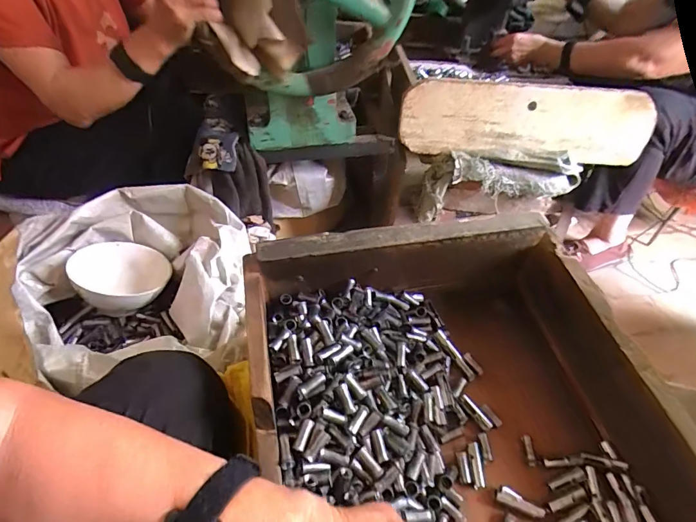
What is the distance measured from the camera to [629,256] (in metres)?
1.25

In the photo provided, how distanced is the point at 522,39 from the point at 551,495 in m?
1.23

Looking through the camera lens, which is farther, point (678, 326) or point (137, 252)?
point (678, 326)

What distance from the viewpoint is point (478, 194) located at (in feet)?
2.97

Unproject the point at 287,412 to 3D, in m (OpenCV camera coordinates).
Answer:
(-0.051, 0.129, 0.354)

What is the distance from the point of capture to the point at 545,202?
0.94m

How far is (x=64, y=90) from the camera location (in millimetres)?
687

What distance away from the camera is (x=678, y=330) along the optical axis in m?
1.10

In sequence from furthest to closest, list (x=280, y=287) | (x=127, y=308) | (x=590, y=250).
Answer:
(x=590, y=250)
(x=127, y=308)
(x=280, y=287)

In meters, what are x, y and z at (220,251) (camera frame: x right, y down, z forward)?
(-0.193, -0.014, 0.628)

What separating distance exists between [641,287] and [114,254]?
1.33 m

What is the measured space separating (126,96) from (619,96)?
942 millimetres

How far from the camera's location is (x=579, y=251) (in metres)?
1.25

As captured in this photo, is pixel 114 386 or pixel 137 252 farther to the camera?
pixel 137 252

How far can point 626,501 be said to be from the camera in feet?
1.17

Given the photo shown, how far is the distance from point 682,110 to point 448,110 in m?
0.63

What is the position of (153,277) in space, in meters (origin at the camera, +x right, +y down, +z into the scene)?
(-0.312, 0.026, 0.667)

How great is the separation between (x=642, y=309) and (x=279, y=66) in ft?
3.71

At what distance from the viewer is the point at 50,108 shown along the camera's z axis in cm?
70.0

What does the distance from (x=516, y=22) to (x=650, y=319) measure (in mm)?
1159

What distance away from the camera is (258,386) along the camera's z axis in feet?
1.08

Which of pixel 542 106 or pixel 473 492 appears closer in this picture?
pixel 473 492

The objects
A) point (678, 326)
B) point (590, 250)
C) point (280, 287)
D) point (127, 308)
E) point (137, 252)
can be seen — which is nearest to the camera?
point (280, 287)
